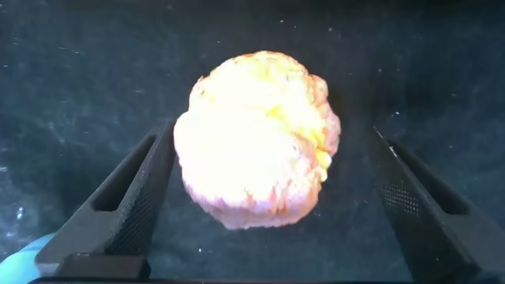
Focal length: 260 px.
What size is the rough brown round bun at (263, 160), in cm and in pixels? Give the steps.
Physical size ~ 7.0 cm
Edges: (239, 56), (278, 225)
Size in the image = sqrt((278 - 239)**2 + (225 - 56)**2) = 173 px
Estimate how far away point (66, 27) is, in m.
0.122
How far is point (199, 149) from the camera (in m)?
0.095
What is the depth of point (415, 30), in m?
0.116
